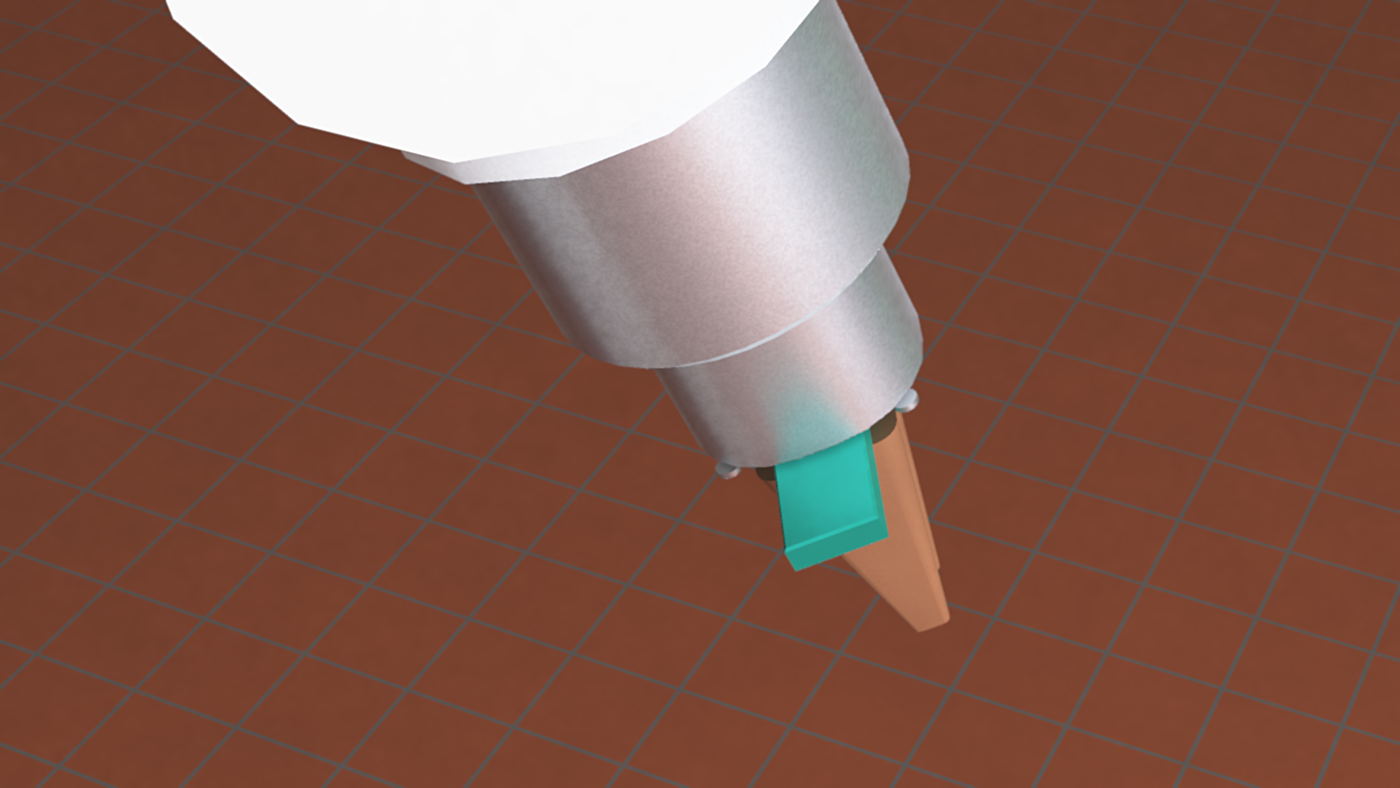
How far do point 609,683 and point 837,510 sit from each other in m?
0.592

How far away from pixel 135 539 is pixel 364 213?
278 mm

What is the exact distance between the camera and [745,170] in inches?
16.47

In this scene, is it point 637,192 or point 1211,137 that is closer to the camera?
point 637,192

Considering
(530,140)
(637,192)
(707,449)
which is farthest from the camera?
(707,449)

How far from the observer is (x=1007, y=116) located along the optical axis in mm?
1416

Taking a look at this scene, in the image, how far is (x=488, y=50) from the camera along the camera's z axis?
0.368 m

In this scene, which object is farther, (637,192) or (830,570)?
(830,570)

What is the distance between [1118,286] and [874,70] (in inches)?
9.74

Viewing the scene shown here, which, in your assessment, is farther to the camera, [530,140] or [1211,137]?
[1211,137]

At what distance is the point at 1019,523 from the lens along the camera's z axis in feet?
3.686

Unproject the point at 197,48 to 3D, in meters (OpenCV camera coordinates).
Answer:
(-0.287, -0.198, 1.474)

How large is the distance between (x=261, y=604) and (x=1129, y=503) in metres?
0.379

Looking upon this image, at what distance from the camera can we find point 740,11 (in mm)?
378

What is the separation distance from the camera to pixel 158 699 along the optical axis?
40.47 inches

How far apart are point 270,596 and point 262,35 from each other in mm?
747

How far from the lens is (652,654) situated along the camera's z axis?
1.052 meters

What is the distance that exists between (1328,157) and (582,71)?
107.1 centimetres

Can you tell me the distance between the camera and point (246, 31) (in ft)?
1.161

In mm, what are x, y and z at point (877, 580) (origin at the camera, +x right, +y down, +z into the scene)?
(35, 37, 505)

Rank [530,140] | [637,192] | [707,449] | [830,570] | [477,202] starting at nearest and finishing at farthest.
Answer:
[530,140], [637,192], [707,449], [830,570], [477,202]

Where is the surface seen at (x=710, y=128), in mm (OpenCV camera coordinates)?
(2, -42, 412)

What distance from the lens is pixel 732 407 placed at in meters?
0.462
